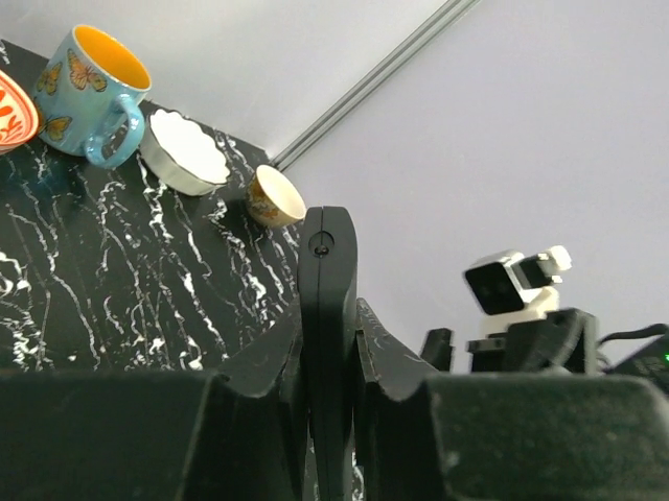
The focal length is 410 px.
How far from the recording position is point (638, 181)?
659 millimetres

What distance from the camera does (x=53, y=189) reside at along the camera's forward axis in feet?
1.356

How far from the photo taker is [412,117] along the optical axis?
0.846 m

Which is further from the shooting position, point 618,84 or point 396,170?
point 396,170

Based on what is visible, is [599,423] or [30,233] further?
[30,233]

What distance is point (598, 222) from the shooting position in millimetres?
684

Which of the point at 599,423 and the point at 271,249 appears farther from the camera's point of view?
the point at 271,249

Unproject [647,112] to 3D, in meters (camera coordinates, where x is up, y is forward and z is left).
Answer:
(0.232, 0.657, -0.508)

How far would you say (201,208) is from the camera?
1.967ft

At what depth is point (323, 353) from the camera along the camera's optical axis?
3.61 inches

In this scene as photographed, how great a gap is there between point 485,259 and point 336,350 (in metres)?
0.255

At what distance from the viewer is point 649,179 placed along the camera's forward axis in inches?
25.66

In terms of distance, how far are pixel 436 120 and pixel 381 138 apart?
0.397ft

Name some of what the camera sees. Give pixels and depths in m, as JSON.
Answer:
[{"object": "remote", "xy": [328, 271], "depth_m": 0.089}]

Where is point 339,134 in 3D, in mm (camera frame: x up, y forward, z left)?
(273, 923, -7)

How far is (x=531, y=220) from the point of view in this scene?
73.3 cm

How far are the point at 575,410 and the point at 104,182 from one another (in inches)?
21.26

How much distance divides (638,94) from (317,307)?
81.4 centimetres
